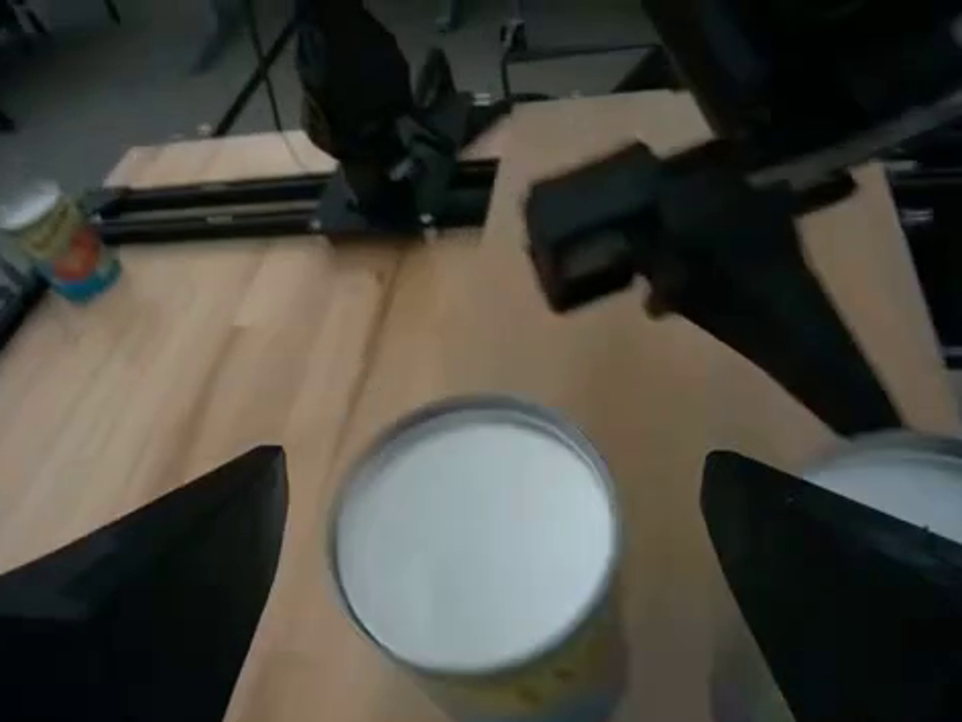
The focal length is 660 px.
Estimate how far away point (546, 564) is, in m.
0.141
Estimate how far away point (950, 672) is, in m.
0.062
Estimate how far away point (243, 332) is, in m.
0.577
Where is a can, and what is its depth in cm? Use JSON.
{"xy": [474, 521], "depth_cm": 15.2}
